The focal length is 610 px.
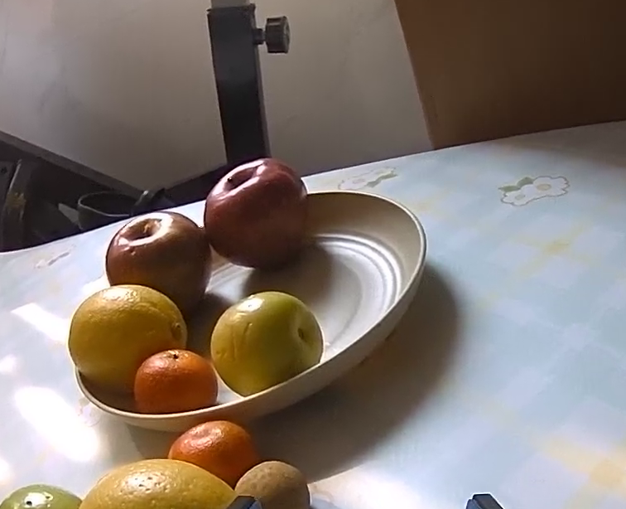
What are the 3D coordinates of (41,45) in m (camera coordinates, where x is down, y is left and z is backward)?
(-0.449, 0.557, -1.144)

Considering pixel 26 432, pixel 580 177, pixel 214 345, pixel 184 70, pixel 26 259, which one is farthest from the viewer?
pixel 184 70

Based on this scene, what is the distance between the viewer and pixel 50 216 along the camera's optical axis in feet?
3.307

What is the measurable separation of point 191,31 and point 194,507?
107.4cm

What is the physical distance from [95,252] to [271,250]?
9.70 inches

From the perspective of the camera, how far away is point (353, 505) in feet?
0.693

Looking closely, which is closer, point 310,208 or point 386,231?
point 386,231

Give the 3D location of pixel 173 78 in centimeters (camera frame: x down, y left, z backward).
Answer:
(-34.8, 27.1, -115.5)

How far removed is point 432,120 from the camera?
0.517m

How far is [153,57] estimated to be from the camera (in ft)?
3.734

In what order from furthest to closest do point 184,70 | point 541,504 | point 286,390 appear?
point 184,70 → point 286,390 → point 541,504

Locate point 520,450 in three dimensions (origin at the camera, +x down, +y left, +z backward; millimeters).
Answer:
(69, -75, -206)

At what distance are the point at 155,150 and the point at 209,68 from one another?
0.208 m

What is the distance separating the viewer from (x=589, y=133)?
435 millimetres

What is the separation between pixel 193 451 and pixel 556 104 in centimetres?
41.4

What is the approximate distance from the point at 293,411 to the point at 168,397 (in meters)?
0.055

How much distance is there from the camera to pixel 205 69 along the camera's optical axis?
3.740 feet

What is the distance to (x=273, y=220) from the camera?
349mm

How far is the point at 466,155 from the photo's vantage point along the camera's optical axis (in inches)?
18.02

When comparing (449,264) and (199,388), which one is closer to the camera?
(199,388)

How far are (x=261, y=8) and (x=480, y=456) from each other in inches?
40.00

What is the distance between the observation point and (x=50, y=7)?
1101 mm

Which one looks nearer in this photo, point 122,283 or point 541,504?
point 541,504
